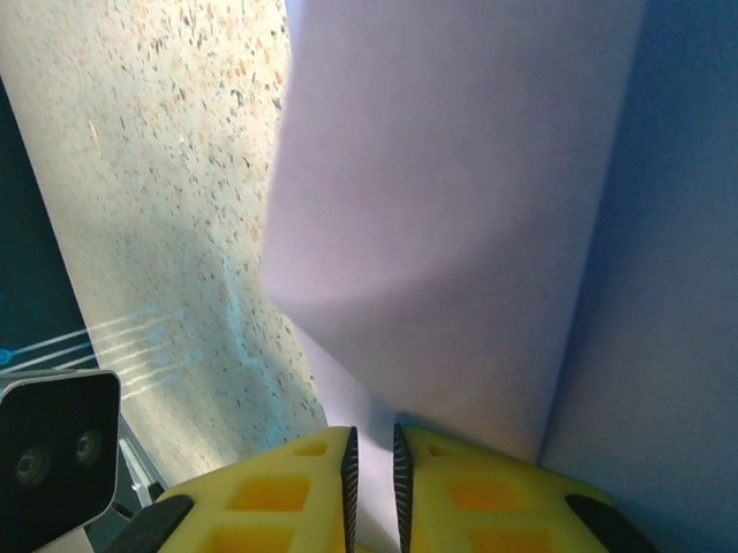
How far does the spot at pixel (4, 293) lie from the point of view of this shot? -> 51.2 cm
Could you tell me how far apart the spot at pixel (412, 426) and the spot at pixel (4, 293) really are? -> 60.4 cm
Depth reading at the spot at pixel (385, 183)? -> 7.5 cm
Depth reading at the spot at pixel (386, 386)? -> 9.0 cm
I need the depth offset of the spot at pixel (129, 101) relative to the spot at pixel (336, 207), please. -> 8.5 cm
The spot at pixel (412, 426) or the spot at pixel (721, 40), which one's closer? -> The spot at pixel (721, 40)
